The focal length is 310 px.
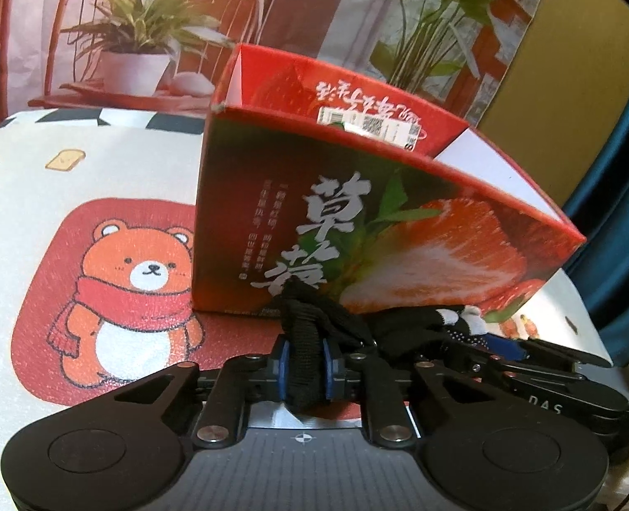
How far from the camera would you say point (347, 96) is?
0.312m

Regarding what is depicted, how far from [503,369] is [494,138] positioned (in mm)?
650

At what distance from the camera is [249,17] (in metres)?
0.404

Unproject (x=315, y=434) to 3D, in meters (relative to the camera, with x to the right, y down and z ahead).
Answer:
(0.001, 0.039, 0.060)

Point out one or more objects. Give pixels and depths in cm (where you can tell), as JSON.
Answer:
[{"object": "teal curtain", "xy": [608, 246]}, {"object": "open red strawberry box", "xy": [376, 221], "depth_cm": 15.1}]

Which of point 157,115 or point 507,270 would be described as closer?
point 507,270

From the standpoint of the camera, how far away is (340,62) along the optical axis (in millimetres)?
492

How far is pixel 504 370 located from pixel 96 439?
0.184 meters

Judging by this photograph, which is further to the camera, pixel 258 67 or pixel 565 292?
pixel 565 292

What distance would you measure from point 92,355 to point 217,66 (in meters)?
0.517

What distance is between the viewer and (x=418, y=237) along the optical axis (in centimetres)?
16.3

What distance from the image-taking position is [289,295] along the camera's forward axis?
16.0 centimetres

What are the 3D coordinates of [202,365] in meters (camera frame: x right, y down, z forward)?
(-0.064, 0.062, 0.161)

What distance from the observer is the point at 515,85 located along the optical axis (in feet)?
1.670

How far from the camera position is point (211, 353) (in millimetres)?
168

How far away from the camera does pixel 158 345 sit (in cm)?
15.9

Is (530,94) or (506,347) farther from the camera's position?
(530,94)

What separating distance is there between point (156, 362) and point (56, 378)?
64mm
